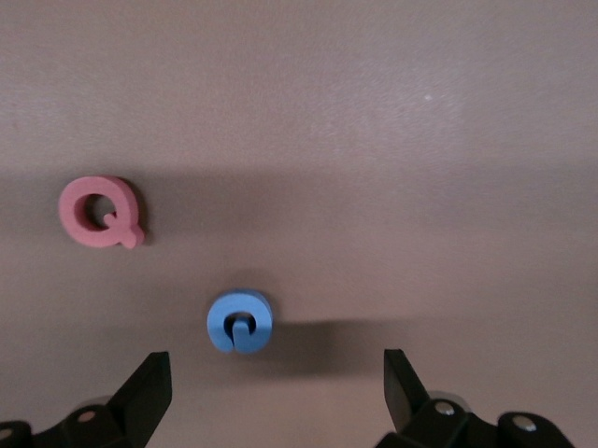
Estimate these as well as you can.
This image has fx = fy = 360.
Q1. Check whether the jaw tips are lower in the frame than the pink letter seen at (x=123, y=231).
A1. Yes.

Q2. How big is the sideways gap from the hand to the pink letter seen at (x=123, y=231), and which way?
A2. Left by 6.8 cm.

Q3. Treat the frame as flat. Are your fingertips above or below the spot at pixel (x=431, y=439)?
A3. Above.

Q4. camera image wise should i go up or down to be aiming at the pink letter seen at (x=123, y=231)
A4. Up.

